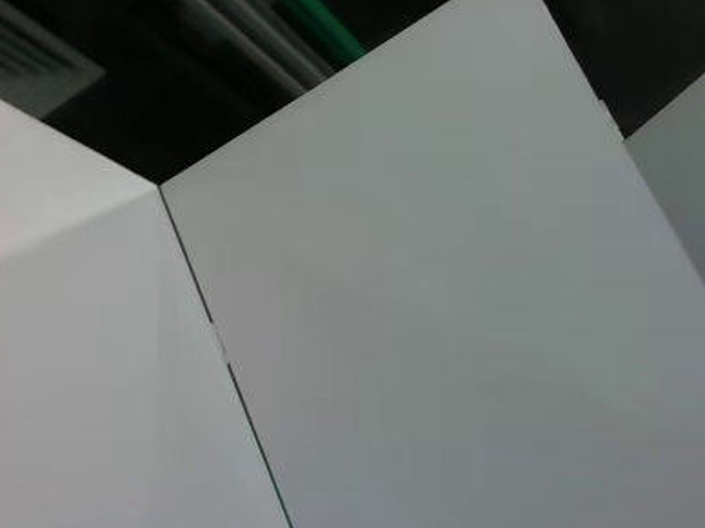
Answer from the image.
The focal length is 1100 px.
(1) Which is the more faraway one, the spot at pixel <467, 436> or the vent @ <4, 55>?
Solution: The vent @ <4, 55>.
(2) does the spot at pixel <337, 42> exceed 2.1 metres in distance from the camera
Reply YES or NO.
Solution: YES.
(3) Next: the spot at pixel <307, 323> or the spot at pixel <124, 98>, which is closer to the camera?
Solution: The spot at pixel <307, 323>.
